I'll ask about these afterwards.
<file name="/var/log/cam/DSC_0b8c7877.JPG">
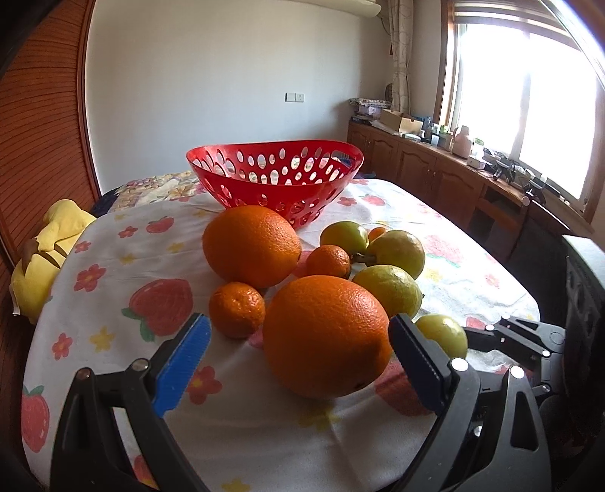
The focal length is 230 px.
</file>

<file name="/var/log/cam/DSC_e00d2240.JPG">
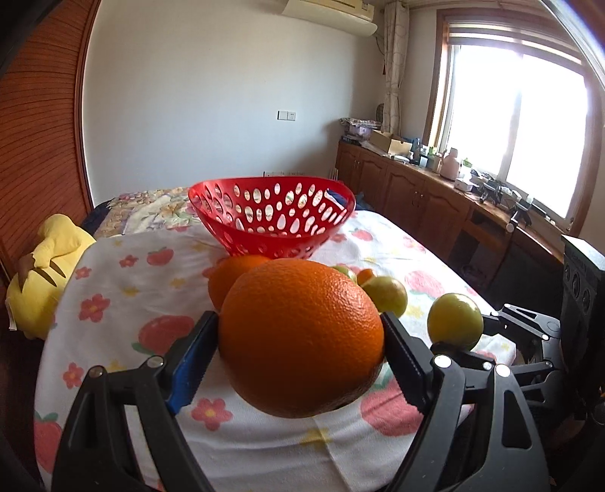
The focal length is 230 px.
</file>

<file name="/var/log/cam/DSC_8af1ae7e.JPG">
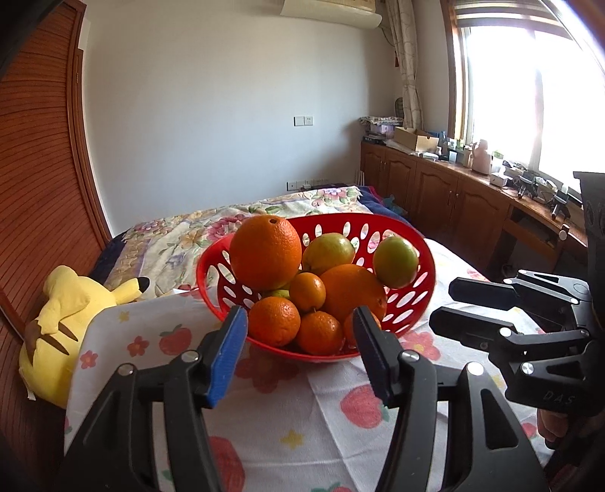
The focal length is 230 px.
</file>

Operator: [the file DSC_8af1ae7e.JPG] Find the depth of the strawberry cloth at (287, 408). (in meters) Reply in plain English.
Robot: From where the picture was taken, the strawberry cloth at (287, 408) is about 0.19 meters away.
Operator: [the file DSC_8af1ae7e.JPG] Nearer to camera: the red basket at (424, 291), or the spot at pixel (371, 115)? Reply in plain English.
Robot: In the depth comparison of the red basket at (424, 291) and the spot at pixel (371, 115), the closer one is the red basket at (424, 291).
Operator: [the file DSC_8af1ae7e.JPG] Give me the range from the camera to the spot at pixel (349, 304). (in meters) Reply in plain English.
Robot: From where the picture was taken, the spot at pixel (349, 304) is about 0.22 meters away.
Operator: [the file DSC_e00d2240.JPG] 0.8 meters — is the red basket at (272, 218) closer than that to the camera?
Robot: Yes
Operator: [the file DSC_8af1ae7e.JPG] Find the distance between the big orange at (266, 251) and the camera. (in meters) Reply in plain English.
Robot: The z-distance from the camera to the big orange at (266, 251) is 0.22 meters.
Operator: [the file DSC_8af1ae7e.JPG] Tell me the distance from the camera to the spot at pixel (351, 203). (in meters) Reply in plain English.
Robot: From the lens, the spot at pixel (351, 203) is about 1.27 meters away.
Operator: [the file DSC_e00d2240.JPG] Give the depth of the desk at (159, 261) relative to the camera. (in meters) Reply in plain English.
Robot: The distance between the lens and the desk at (159, 261) is 0.32 meters.
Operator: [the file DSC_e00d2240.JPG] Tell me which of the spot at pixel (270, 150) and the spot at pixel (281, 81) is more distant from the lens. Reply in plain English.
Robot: Checking the spot at pixel (270, 150) against the spot at pixel (281, 81), the farther from the camera turns out to be the spot at pixel (270, 150).
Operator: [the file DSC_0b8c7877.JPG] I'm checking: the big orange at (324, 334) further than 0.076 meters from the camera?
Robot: Yes
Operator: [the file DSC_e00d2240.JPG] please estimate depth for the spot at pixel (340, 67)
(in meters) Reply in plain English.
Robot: The spot at pixel (340, 67) sits 1.70 meters from the camera.
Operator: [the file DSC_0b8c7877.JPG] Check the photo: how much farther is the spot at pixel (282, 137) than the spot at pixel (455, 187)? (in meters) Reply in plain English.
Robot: How much farther the spot at pixel (282, 137) is than the spot at pixel (455, 187) from the camera: 0.83 meters.
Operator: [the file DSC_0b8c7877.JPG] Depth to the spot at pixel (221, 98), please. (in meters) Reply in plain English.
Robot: From where the picture was taken, the spot at pixel (221, 98) is about 1.56 meters away.
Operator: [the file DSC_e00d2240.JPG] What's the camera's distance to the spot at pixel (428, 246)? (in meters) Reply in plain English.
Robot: The spot at pixel (428, 246) sits 1.40 meters from the camera.
